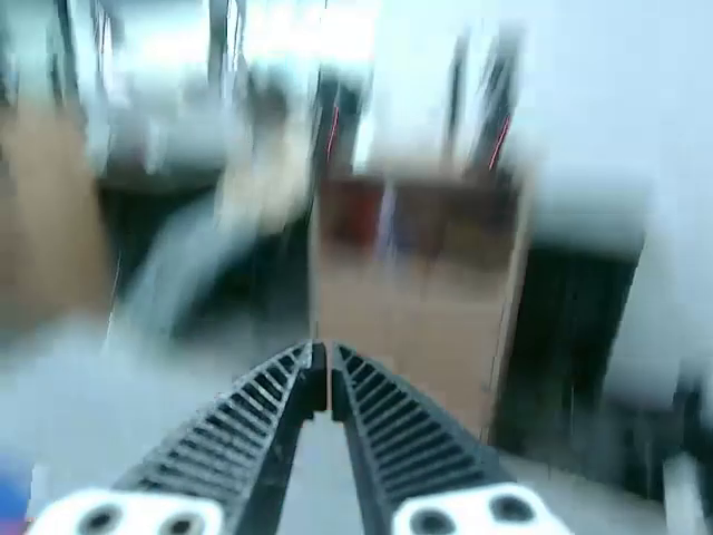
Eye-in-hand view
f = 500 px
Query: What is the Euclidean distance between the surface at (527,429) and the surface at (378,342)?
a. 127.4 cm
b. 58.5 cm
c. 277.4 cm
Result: b. 58.5 cm
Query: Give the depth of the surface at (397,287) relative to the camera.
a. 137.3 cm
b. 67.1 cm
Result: a. 137.3 cm
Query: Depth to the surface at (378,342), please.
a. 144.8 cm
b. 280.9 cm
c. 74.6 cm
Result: a. 144.8 cm
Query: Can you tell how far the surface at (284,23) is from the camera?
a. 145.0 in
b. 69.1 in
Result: b. 69.1 in
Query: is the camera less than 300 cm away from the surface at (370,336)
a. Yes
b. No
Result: a. Yes
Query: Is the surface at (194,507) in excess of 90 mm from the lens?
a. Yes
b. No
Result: b. No
